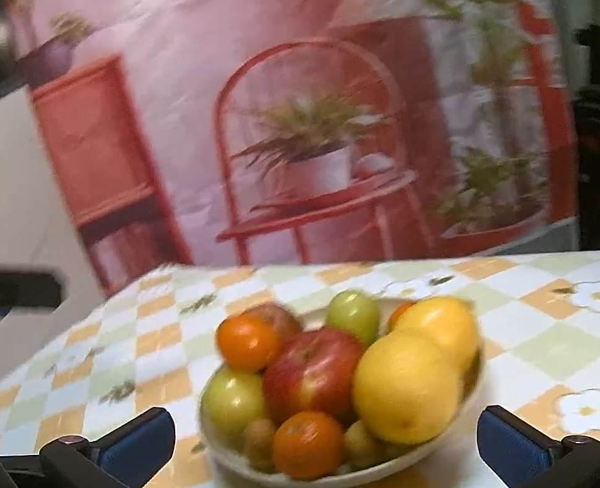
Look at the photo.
Distance of the surface at x=30, y=45 from camera < 17 inches?

no

Estimate the distance between the camera and the surface at x=63, y=92. (Unit: inches)

around 32.2 inches

Depth ordering question: the surface at x=594, y=485 in front of the surface at x=361, y=366 relative to the camera?

yes

depth of the surface at x=157, y=217
(Unit: inches)

around 36.5 inches

